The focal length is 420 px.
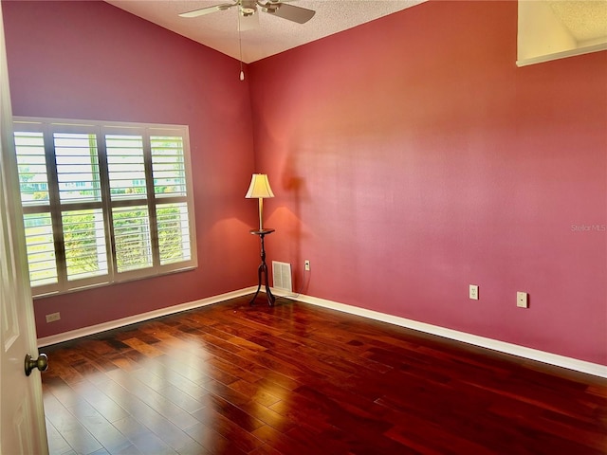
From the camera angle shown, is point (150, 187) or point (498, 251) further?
point (150, 187)

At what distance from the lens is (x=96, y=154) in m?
3.97

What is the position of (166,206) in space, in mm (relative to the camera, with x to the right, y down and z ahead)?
(-1461, -228, 4504)

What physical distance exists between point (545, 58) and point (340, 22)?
6.09 feet

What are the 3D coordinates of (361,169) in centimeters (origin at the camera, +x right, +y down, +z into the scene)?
(58, -58, 418)

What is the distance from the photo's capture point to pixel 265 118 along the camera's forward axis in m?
5.07

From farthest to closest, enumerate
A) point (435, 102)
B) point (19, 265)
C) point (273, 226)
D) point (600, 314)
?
point (273, 226) → point (435, 102) → point (600, 314) → point (19, 265)

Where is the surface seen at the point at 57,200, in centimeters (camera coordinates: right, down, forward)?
(-218, -24, 375)

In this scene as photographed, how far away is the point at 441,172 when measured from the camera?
3.59 meters

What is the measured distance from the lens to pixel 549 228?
120 inches

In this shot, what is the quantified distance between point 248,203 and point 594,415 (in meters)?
3.95

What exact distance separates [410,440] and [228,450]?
0.97 m

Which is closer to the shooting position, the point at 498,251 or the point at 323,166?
the point at 498,251

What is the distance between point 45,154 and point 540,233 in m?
4.07

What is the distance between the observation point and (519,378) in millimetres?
2891

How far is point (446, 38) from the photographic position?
11.2 feet

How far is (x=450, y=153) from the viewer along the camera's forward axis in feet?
11.5

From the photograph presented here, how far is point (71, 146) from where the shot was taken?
3.82 meters

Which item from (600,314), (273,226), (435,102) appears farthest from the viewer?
(273,226)

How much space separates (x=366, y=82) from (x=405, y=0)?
2.52 ft

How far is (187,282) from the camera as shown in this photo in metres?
4.74

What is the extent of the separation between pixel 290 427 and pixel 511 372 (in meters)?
1.65
